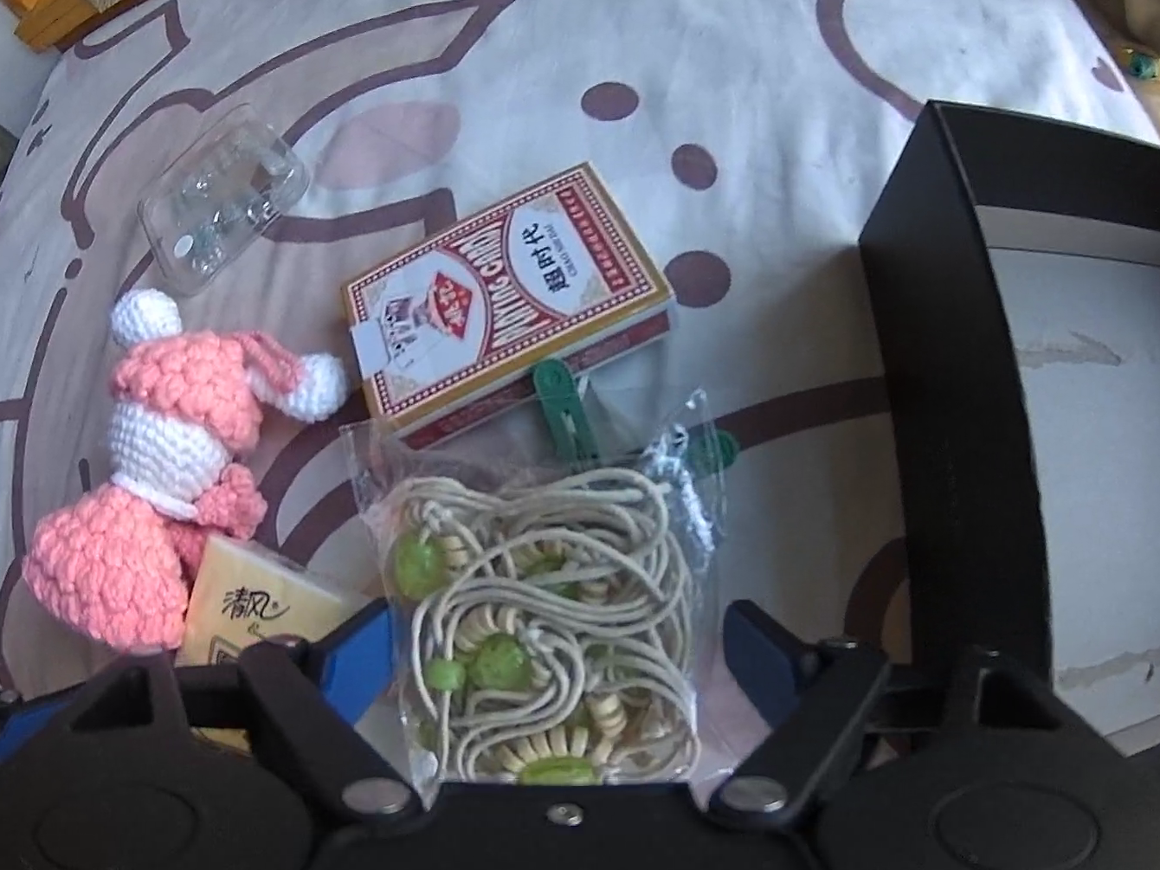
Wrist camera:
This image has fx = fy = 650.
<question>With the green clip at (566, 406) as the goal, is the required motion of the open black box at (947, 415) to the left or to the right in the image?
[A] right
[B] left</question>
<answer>B</answer>
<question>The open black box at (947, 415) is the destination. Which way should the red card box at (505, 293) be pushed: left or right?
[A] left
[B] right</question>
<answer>B</answer>
